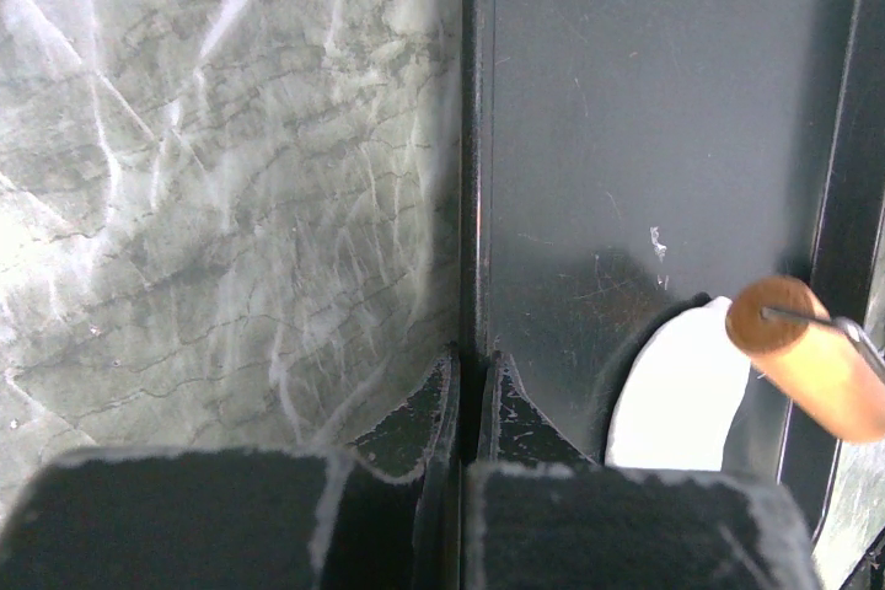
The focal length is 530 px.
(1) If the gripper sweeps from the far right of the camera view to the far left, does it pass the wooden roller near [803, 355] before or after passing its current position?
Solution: before
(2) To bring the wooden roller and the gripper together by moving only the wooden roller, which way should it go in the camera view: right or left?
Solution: left
